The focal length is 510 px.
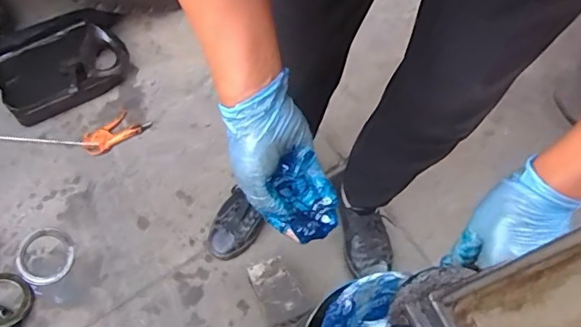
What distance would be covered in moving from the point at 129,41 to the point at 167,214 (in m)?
0.47

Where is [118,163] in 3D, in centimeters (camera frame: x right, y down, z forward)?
(-38.6, 0.0, 111.9)

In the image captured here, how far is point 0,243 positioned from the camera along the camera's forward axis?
100.7cm

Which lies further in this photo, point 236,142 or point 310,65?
point 310,65

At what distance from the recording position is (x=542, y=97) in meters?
1.28

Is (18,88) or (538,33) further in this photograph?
(18,88)

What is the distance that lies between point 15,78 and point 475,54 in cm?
107.8

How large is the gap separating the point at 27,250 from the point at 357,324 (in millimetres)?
749

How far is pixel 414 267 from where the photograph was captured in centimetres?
108.4

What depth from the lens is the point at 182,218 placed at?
1.08 metres

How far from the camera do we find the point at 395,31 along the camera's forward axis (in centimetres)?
130.2

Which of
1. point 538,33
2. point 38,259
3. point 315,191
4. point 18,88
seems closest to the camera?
point 315,191

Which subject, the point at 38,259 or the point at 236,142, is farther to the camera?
the point at 38,259

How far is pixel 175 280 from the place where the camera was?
1.03m

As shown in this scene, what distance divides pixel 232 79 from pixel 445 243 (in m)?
0.81

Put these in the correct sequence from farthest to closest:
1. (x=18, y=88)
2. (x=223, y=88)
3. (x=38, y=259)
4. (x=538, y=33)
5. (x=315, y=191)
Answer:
(x=18, y=88), (x=38, y=259), (x=538, y=33), (x=315, y=191), (x=223, y=88)

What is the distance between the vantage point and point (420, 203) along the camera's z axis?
1.15m

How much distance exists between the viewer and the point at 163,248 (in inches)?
41.49

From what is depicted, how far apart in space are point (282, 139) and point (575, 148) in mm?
235

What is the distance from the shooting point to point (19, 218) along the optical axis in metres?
1.04

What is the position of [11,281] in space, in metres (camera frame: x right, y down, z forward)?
(-0.571, 0.241, 0.977)

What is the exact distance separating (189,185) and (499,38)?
0.71 metres

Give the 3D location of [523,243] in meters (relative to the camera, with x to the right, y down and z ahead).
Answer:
(0.208, 0.074, 0.491)
